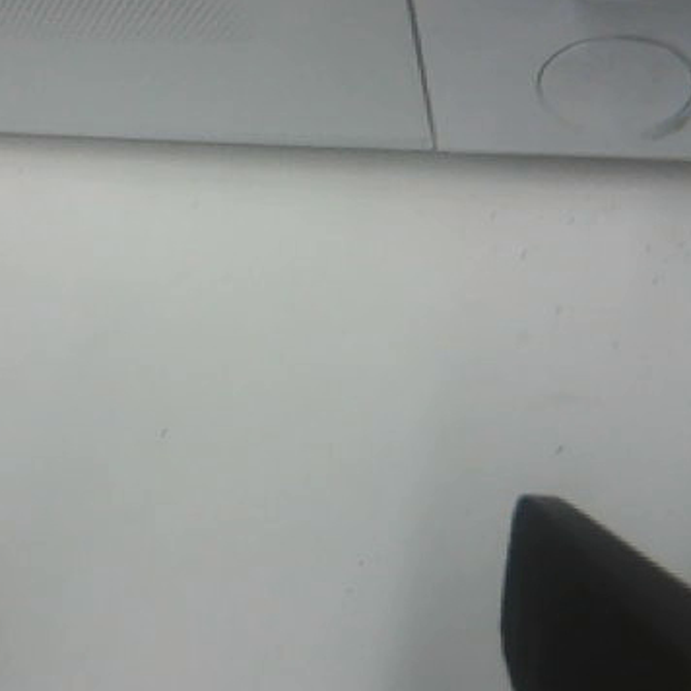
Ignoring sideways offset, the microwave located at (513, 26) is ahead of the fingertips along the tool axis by 13 cm.
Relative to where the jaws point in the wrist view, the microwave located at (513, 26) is 6 cm up.
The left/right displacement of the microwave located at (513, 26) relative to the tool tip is 7 cm to the right.
